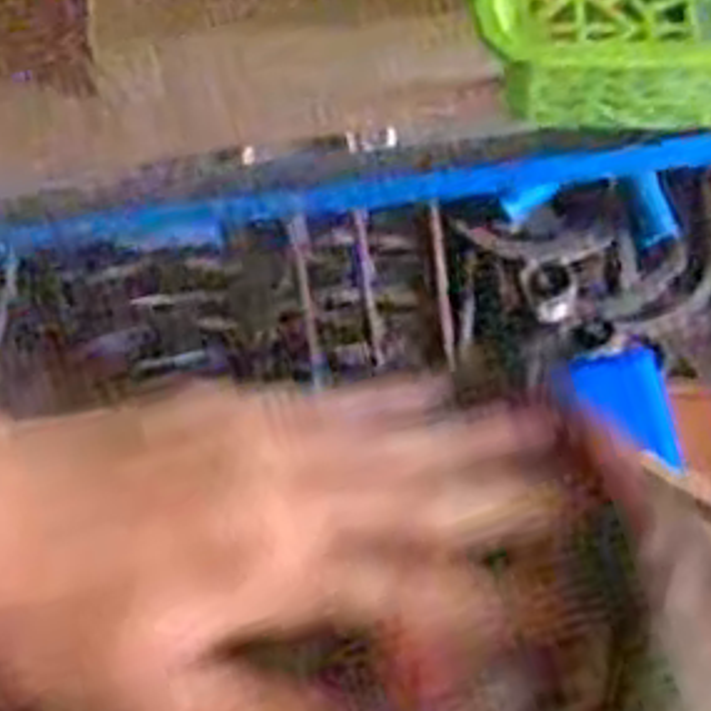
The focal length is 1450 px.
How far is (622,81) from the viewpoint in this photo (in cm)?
53.4

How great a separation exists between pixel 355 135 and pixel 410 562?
329 millimetres

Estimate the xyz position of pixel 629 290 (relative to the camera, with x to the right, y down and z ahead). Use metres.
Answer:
(0.228, -0.054, 1.198)

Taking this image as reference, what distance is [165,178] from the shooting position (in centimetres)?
71.5

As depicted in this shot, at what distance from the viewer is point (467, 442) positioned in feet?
1.511

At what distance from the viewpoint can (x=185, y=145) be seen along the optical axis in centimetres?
71.0

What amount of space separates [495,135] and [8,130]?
0.780 feet

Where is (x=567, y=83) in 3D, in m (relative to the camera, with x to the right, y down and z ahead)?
(0.081, -0.103, 0.542)

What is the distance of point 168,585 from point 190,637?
18 mm

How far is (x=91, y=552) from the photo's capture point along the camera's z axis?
40.3 centimetres

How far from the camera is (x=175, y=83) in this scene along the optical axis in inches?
27.85

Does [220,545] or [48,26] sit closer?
[220,545]

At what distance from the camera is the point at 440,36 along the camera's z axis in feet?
2.237

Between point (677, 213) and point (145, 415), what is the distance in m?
0.824

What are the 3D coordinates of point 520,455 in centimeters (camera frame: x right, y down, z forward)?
(5.2, 3.1, 45.8)

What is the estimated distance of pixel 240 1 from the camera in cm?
69.5

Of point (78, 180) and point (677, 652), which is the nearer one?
point (677, 652)

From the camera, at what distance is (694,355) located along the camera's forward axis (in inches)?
47.43

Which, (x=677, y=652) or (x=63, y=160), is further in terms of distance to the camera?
(x=63, y=160)

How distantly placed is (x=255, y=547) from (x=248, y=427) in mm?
52

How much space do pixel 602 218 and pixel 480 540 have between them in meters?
0.789
